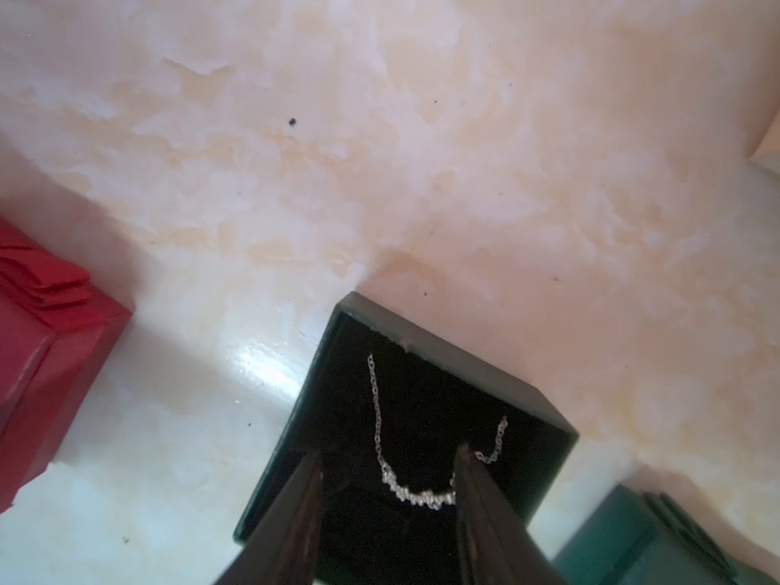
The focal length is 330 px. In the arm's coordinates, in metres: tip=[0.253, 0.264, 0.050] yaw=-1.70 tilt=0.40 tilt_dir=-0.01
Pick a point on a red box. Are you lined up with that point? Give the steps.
Red box: at (18, 327)
Going straight down, the gripper lands at: (391, 410)
Offset right in the picture ~ -0.112 m
Offset up in the picture ~ 0.037 m
Picture right, in the arm's axes = (cos(yaw), sin(yaw)) = (cos(-1.70), sin(-1.70)) = (-0.129, -0.992)
Picture up, in the arm's axes = (-sin(yaw), cos(yaw)) = (0.992, -0.129)
Move = offset right * picture right + offset up * picture up = -0.112 * (-0.129, -0.992) + 0.037 * (0.992, -0.129) = (0.051, 0.106) m
New position = tip + move = (0.253, 0.264) + (0.051, 0.106) = (0.304, 0.370) m
Distance to move = sqrt(0.051**2 + 0.106**2) = 0.118 m
Lined up (within 0.02 m)? 0.118 >= 0.02, so no
